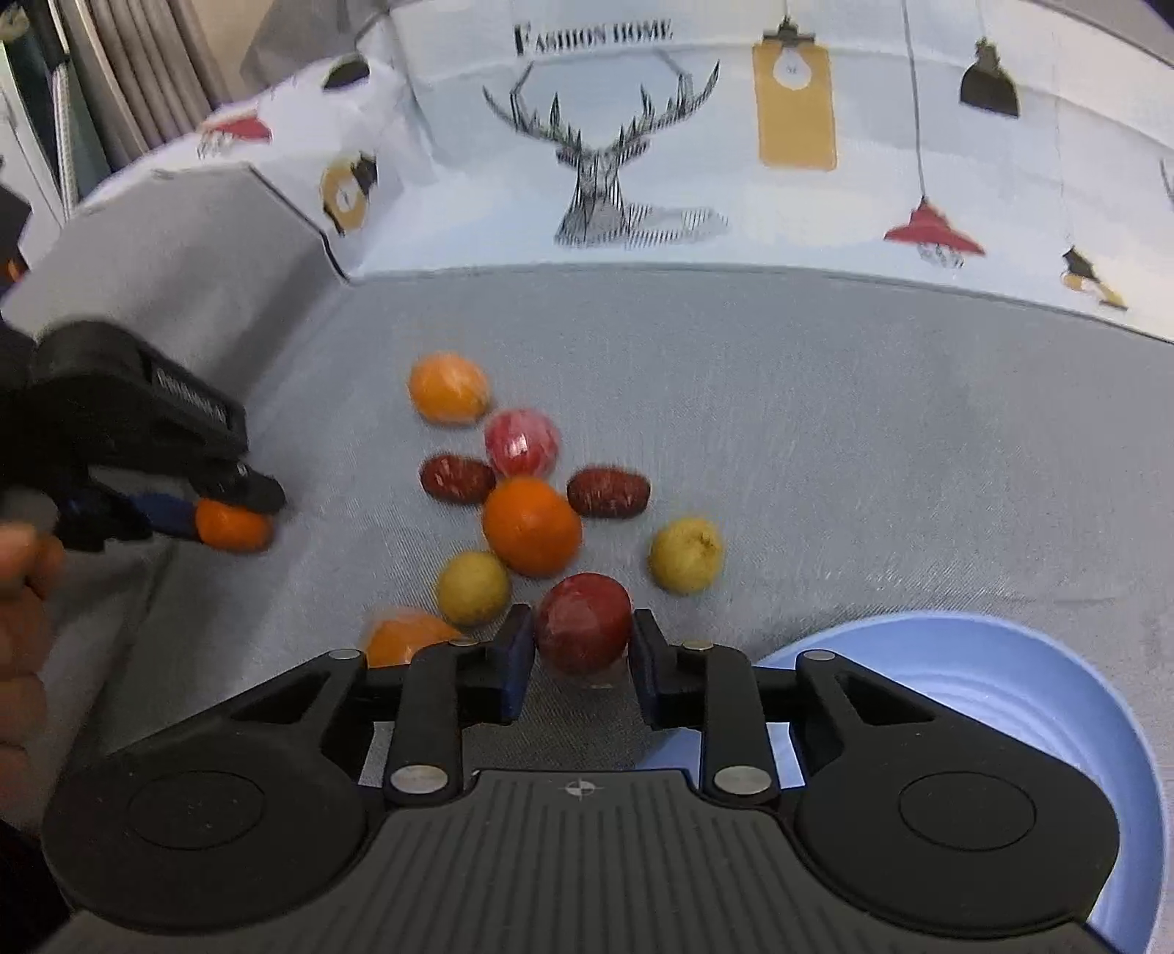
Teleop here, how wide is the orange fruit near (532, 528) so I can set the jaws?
3.8cm
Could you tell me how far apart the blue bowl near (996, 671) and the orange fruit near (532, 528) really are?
16.9cm
